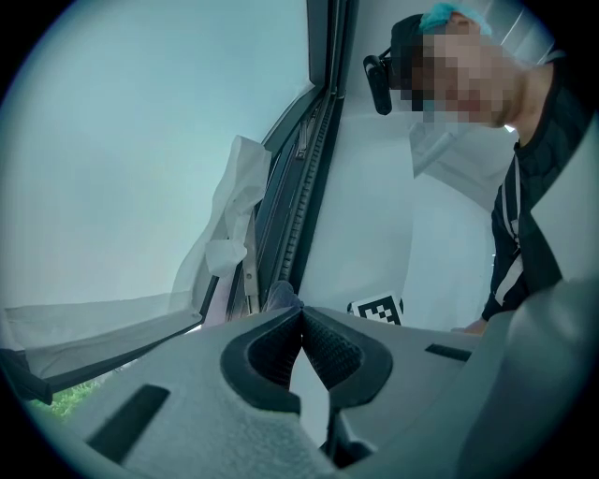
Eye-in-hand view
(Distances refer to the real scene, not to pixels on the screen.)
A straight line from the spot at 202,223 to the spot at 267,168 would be 16.9 centimeters long.
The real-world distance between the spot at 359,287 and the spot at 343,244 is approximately 10.9 centimeters.
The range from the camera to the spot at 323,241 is 33.0 centimeters.
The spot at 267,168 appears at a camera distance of 27.8 centimeters.
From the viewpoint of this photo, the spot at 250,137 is 26.0 centimeters away.
